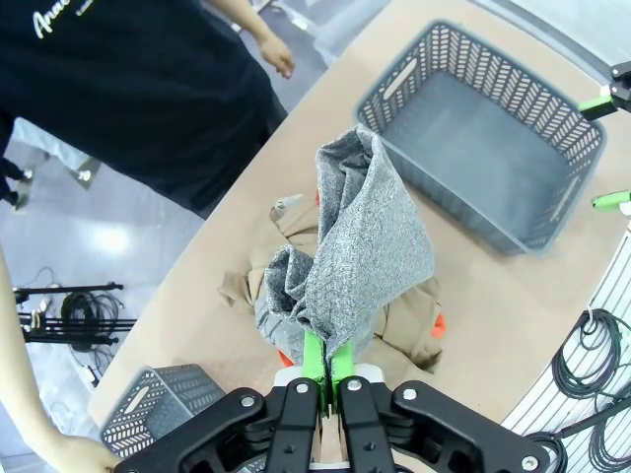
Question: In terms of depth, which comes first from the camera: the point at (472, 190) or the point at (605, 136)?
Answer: point at (605, 136)

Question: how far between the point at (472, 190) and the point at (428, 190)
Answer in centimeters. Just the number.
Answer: 8.1

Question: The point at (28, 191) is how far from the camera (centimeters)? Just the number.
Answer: 207.4

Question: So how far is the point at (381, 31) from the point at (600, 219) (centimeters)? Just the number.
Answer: 51.2

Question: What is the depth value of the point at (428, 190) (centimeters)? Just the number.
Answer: 48.9

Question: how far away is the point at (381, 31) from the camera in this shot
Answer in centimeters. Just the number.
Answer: 58.4

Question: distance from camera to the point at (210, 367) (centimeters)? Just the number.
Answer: 57.2

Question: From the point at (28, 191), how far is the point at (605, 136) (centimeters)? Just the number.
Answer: 311.3

